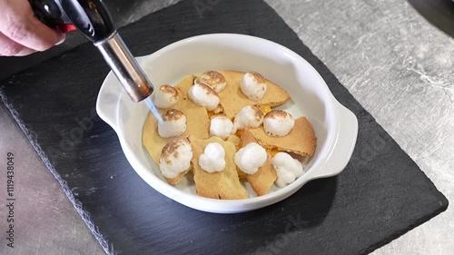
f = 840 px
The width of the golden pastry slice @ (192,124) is 0.05 metres.
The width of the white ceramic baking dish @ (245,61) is 0.14 metres.
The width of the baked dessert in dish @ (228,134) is 0.13 metres.
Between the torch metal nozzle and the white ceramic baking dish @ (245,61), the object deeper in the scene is the white ceramic baking dish.
